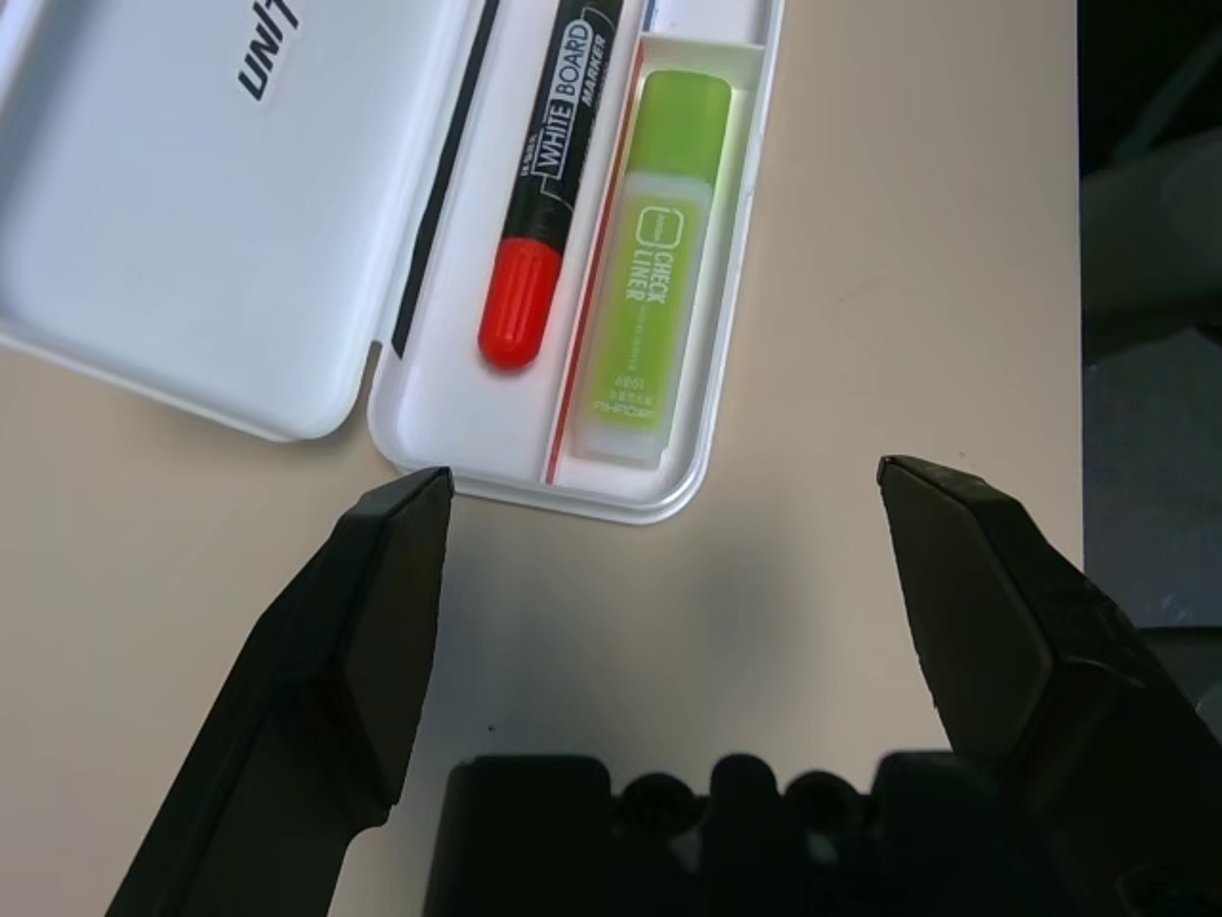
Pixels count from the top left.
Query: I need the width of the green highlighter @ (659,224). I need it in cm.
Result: 2.5 centimetres
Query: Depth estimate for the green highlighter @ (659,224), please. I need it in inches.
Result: Looks like 8.0 inches.
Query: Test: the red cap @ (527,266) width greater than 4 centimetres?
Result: no
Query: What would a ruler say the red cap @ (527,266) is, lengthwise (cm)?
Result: It's 3.5 centimetres long.
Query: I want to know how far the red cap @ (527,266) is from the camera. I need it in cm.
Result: About 19.6 centimetres.
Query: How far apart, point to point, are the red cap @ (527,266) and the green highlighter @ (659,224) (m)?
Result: Estimated: 0.038 metres.
